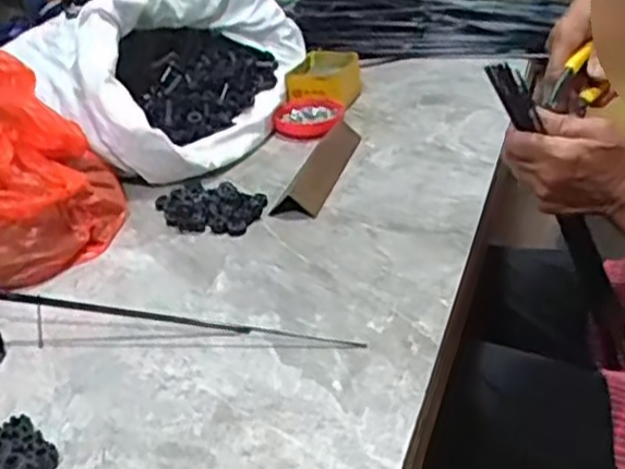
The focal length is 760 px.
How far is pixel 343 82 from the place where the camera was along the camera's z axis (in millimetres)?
1003

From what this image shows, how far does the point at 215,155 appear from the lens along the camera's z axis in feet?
2.844

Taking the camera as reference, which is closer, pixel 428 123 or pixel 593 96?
pixel 593 96

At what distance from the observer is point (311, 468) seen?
1.579 ft

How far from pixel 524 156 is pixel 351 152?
1.017 feet

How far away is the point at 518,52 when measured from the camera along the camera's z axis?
1160 millimetres

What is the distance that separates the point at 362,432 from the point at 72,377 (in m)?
0.228

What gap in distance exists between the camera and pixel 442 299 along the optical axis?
2.086ft

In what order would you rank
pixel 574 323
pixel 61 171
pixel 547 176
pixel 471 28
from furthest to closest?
pixel 471 28 → pixel 574 323 → pixel 61 171 → pixel 547 176

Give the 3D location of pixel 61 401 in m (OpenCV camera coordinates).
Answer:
(-0.183, 0.122, 0.551)

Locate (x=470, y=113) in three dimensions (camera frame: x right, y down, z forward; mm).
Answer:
(203, -155, 984)

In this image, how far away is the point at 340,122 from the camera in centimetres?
94.7

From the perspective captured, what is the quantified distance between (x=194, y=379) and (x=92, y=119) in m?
0.384

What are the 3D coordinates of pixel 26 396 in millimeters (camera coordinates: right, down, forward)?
(-212, 120, 557)

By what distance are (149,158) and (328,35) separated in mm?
525

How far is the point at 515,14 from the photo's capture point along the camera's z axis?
3.630 ft

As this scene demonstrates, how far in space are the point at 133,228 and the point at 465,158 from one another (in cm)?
37.8

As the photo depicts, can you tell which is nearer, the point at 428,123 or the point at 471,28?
the point at 428,123

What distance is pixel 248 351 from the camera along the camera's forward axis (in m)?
0.587

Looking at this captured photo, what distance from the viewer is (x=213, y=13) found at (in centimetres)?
103.9

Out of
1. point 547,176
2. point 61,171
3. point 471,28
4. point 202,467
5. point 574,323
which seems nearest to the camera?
point 202,467

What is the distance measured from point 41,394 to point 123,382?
0.060m
